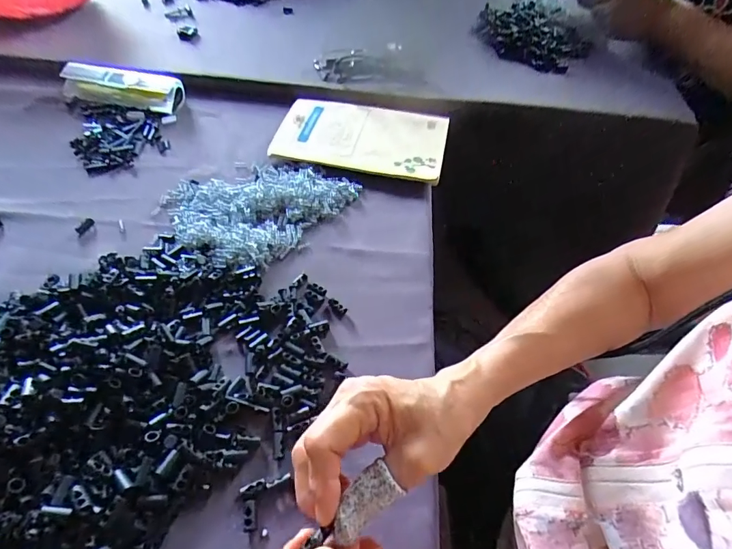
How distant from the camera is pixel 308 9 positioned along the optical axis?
859 mm

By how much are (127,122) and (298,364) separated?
426 millimetres

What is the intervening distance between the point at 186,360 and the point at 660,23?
2.772ft

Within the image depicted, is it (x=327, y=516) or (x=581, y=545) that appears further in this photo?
(x=581, y=545)

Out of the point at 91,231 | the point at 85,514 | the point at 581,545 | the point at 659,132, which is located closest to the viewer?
the point at 85,514

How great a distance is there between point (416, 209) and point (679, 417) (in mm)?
304

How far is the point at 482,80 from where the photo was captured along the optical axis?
688 mm

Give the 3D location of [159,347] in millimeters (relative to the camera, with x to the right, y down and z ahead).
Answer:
(-168, 59, 352)

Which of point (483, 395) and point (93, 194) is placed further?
point (93, 194)

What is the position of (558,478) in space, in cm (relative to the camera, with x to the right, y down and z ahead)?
(14.6, 15.5, 32.9)

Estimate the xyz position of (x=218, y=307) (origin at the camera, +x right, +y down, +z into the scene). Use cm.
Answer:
(-13.4, 3.0, 39.4)

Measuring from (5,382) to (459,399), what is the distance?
0.32 m

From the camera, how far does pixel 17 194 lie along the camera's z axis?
478 millimetres

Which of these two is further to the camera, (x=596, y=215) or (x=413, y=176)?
(x=596, y=215)

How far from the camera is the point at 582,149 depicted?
70.5cm

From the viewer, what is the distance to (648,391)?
0.28m

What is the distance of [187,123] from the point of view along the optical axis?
0.58 metres

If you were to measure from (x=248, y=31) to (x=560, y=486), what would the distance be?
84.5 centimetres

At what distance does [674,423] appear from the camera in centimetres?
26.6

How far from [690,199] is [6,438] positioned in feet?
3.27

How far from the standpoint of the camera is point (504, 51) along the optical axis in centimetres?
67.7

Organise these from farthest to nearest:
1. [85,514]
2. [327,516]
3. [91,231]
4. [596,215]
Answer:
[596,215] → [91,231] → [85,514] → [327,516]

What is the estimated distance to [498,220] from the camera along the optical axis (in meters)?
0.79
